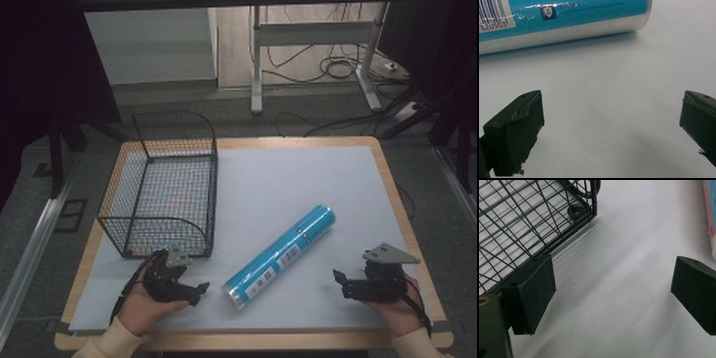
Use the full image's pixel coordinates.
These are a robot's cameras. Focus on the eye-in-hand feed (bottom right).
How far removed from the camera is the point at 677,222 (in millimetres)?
128

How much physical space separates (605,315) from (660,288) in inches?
1.67

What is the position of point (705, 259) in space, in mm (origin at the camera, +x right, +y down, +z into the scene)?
(82, -7, 119)

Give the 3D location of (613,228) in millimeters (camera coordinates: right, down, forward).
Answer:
(13, -32, 127)

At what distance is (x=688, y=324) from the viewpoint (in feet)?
0.35

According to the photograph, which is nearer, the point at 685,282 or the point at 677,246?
the point at 685,282

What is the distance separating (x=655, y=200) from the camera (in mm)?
136

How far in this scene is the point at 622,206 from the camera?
0.13 metres

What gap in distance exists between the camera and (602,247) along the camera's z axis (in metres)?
0.12

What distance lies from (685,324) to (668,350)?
0.02 meters

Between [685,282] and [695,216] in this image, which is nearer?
[685,282]

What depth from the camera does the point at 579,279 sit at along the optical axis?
0.372ft

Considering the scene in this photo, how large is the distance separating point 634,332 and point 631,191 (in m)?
0.12

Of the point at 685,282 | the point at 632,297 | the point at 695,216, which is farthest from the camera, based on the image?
the point at 695,216

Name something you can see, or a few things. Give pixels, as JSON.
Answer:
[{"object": "basket mesh", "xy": [501, 227]}]

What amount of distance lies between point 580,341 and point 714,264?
0.11 m

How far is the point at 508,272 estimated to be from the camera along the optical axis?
128 millimetres

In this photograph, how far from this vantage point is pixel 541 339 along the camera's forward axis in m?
0.10
